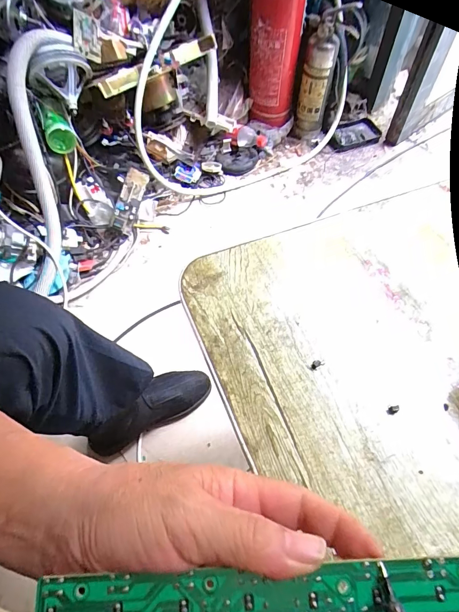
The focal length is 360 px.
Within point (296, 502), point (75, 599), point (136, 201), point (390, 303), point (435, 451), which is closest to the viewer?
point (75, 599)

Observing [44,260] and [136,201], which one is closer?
[44,260]

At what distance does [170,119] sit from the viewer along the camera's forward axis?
41.41 inches

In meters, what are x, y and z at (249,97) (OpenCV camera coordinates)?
(0.060, -0.638, 1.102)

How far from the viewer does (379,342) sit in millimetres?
325

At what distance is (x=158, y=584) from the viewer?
156 mm

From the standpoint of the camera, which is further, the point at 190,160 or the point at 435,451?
the point at 190,160

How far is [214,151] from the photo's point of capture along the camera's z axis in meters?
1.152

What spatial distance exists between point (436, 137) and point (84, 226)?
1.212 meters

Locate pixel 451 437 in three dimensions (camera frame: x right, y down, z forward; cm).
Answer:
(17.2, 10.2, 27.8)

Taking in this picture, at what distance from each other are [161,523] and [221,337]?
18.4 centimetres

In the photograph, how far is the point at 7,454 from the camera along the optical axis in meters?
0.192

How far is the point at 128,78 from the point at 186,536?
1.030 metres

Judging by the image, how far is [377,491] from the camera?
0.259 metres

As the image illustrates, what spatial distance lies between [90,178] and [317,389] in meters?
0.951

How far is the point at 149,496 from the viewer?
164 mm

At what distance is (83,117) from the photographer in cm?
97.5

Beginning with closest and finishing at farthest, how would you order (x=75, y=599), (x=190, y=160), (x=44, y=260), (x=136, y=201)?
(x=75, y=599) → (x=44, y=260) → (x=136, y=201) → (x=190, y=160)

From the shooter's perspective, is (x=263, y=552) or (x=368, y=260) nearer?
(x=263, y=552)

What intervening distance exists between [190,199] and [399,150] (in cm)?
72.1

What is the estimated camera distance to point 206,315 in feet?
1.113

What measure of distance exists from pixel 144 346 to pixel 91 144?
0.582 meters

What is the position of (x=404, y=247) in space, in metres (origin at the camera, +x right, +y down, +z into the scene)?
(0.194, -0.065, 0.398)
